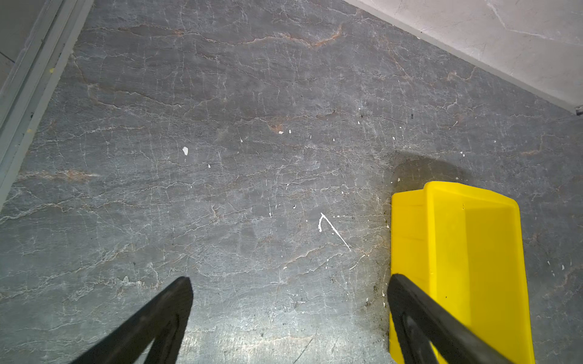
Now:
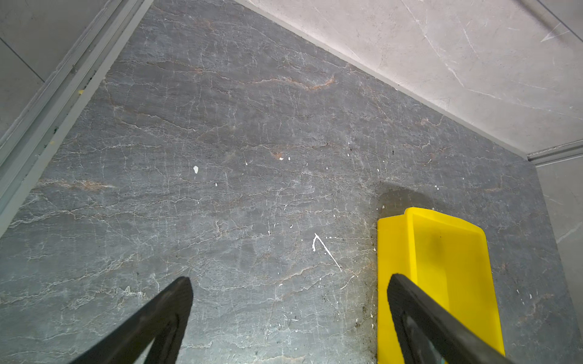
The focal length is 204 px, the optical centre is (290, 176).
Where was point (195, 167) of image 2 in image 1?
[184, 149]
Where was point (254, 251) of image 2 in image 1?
[255, 235]
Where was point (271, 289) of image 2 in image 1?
[274, 273]
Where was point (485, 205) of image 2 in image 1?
[519, 171]
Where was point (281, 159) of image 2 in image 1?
[280, 133]
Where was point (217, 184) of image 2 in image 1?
[210, 165]
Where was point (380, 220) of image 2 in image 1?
[395, 195]
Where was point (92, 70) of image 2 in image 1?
[58, 43]
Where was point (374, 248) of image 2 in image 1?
[388, 225]
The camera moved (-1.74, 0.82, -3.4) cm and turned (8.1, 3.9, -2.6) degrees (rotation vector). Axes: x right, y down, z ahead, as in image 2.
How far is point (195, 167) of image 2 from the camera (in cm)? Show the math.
Same point in image 1: (184, 149)
Lens distortion: small
With the camera's turn undone = (184, 149) rotated by (-8.1, -3.9, 2.6) degrees = (168, 172)
Disparity in x = 168 - 195 = -27 px
Pixels from centre = 168 - 290 = -122 px
Depth = (focal length * move right - pixels from centre * move ahead) / disparity = (204 * (-1.74) - (-122) * (-3.4)) / (-27) = (-354.96 - 414.8) / (-27) = -769.76 / (-27) = 28.5 cm
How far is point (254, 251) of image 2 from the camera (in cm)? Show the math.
Same point in image 1: (255, 235)
Lens distortion: small
With the camera's turn undone = (255, 235) rotated by (-8.1, -3.9, 2.6) degrees = (235, 267)
Disparity in x = 235 - 254 = -19 px
Pixels from centre = 235 - 290 = -55 px
Depth = (focal length * move right - pixels from centre * move ahead) / disparity = (204 * (-1.74) - (-55) * (-3.4)) / (-19) = (-354.96 - 187) / (-19) = -541.96 / (-19) = 28.5 cm
